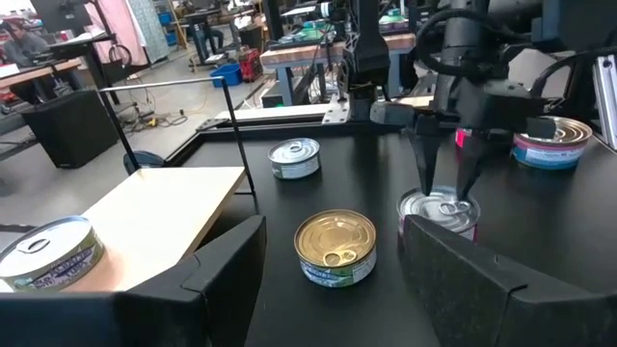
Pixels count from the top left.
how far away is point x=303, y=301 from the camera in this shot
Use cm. Approximately 30.6 centimeters.
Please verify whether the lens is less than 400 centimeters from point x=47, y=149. Yes.
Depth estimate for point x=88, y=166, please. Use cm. Close to 277.6 centimeters.
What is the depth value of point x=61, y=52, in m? About 3.140 meters.
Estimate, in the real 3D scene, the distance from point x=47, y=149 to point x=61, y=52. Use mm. Straight line: 1118 millimeters.
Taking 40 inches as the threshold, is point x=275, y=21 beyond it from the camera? Yes.
